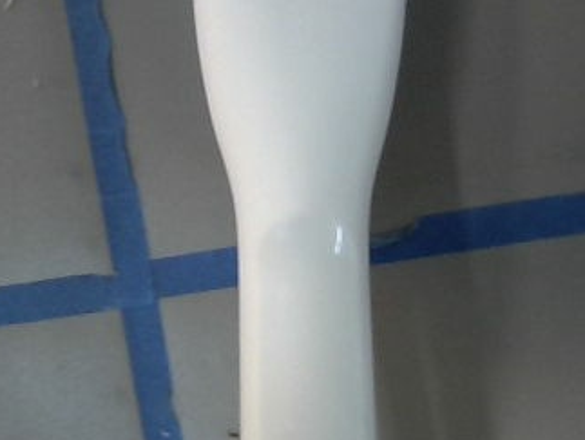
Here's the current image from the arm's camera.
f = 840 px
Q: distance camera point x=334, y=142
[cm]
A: 13.7cm
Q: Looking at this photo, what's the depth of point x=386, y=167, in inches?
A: 7.9in
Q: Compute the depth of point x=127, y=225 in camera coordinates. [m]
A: 0.203m
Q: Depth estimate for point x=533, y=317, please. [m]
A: 0.202m
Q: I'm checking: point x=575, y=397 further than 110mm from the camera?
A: yes
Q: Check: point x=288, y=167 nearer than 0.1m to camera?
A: no
